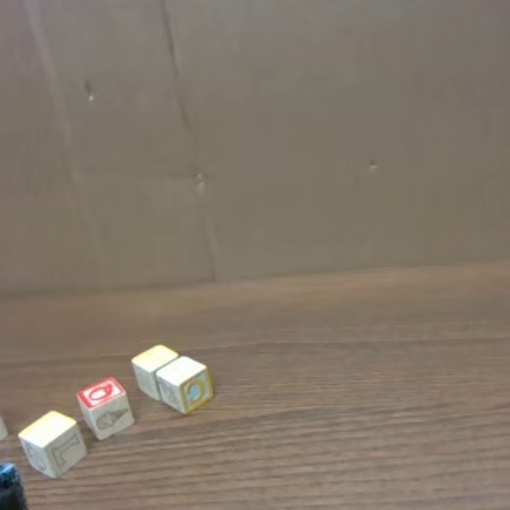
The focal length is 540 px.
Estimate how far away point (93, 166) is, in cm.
61.4
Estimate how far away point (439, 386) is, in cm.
41.2
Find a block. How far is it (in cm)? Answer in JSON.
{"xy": [52, 442], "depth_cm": 36.8}
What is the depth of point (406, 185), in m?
0.583
